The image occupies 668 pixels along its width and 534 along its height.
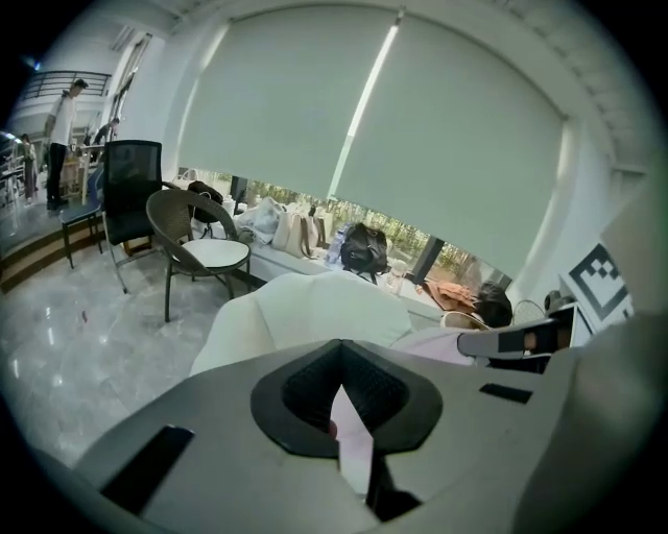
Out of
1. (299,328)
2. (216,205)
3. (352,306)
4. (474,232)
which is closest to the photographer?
(299,328)

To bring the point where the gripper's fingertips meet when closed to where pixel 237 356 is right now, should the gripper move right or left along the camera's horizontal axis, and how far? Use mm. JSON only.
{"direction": "left", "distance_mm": 316}

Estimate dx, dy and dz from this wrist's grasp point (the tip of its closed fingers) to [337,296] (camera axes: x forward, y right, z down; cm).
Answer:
(54.3, -0.3, 7.9)

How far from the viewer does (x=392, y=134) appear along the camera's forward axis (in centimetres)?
76.4

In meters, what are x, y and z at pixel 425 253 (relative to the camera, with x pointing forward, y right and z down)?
(1.091, 0.667, -0.086)

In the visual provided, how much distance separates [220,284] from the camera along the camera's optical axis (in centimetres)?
101.8

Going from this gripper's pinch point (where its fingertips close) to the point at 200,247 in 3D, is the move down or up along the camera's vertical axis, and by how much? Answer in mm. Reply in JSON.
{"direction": "up", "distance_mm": 147}

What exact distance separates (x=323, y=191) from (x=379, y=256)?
1.850ft

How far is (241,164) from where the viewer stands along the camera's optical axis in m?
0.962

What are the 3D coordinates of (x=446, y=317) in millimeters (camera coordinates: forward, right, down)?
(759, 617, 295)

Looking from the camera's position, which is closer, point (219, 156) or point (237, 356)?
point (237, 356)

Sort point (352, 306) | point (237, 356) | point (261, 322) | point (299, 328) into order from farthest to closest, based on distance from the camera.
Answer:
1. point (352, 306)
2. point (299, 328)
3. point (261, 322)
4. point (237, 356)

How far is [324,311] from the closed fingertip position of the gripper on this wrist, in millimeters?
542

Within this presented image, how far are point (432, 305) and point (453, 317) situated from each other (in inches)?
6.75

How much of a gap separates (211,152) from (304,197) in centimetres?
92.0

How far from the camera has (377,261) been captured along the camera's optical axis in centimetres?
100.5

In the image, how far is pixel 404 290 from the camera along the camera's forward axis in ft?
3.331

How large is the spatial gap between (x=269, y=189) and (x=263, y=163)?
43.6 cm

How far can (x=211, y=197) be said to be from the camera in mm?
902

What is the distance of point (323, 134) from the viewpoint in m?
0.824

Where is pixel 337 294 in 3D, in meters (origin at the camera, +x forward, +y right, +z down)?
(0.656, 0.005, 0.124)

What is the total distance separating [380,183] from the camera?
89.6 centimetres

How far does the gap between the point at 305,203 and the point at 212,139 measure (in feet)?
3.336

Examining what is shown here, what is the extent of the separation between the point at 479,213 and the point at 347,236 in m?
0.957

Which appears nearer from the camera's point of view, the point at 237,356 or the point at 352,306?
the point at 237,356

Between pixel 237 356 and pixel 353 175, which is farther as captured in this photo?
pixel 353 175

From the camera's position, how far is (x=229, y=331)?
438mm
